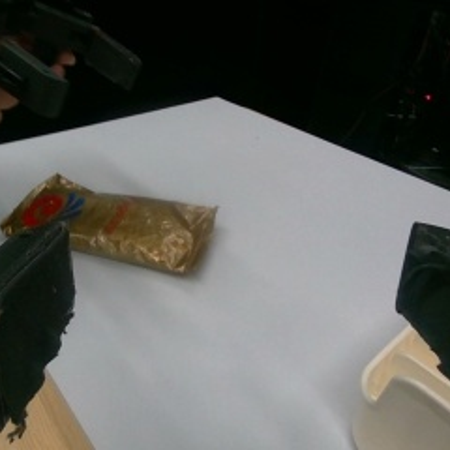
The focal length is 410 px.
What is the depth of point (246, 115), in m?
0.707
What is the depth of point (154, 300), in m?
0.334
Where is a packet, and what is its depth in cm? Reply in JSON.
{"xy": [147, 231], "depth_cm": 37.2}
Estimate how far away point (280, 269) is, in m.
0.373
